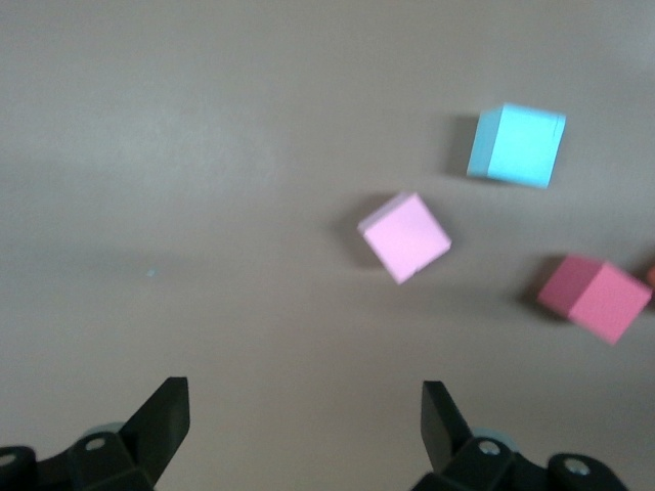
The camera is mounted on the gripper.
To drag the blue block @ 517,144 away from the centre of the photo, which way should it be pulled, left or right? right
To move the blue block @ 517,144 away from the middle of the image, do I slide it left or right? right
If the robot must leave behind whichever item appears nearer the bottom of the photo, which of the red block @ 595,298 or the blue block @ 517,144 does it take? the blue block
